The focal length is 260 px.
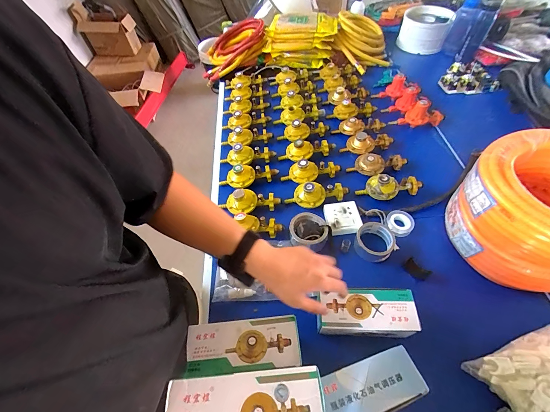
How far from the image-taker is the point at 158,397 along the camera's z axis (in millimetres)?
300

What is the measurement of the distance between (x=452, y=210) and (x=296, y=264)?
0.485m

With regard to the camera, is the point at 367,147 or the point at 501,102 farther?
the point at 501,102

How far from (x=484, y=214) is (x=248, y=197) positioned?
0.535 meters

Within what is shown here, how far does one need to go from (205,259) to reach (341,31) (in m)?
1.151

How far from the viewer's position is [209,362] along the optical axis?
398 millimetres

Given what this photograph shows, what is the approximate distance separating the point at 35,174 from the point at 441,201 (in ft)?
2.649

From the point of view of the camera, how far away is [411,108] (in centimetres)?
91.6

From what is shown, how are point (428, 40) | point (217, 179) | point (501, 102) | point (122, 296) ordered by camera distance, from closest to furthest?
point (122, 296) < point (217, 179) < point (501, 102) < point (428, 40)

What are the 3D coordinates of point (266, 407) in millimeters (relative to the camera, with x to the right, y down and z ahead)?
(-10, 232, 303)

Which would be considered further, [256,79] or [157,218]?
[256,79]

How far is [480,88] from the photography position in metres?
1.082

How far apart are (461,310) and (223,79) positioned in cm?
114.1

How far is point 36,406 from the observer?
0.184 m

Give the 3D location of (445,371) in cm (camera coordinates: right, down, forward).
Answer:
(32.5, 31.5, 50.2)

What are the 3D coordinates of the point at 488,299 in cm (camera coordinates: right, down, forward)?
(44.6, 19.7, 55.2)

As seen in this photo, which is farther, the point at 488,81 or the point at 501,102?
the point at 488,81

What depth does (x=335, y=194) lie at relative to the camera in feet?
2.407

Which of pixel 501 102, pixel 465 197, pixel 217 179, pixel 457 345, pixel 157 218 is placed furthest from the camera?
pixel 501 102

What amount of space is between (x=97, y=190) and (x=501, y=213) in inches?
25.42

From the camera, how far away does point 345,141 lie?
86.6cm

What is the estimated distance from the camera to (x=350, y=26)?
1176 millimetres

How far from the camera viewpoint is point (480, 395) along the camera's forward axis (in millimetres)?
472
